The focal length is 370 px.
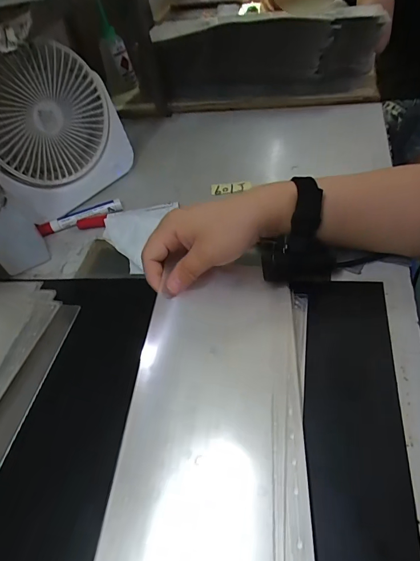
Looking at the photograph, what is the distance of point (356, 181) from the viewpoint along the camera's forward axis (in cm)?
35.1

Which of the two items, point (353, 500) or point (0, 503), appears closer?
point (353, 500)

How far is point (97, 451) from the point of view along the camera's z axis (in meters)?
0.588

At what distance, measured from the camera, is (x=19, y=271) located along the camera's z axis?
0.480 m

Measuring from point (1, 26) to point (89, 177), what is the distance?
0.231 metres

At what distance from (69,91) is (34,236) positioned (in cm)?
19.2

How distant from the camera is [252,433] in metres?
0.283

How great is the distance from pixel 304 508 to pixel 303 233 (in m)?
0.229

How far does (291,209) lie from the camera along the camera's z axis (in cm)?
34.2

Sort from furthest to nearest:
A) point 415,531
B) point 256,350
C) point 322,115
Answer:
1. point 322,115
2. point 256,350
3. point 415,531

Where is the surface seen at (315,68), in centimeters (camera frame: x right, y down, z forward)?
(19.6, -38.9, 67.4)

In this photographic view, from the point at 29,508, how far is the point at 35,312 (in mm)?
323

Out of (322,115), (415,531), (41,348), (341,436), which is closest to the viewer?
(415,531)

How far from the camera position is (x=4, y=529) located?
507mm

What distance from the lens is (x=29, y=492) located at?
0.536 m

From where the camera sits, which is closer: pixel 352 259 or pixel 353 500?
pixel 353 500

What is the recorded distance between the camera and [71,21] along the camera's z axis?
746 mm

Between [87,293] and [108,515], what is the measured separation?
348 millimetres

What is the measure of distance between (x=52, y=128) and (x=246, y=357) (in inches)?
15.36

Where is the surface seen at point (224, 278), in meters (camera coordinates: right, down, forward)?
(0.016, -0.002, 0.377)

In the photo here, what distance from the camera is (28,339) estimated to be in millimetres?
373

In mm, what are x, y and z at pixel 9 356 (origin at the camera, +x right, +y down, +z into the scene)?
(-190, 73, 365)

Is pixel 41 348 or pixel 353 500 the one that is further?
pixel 41 348
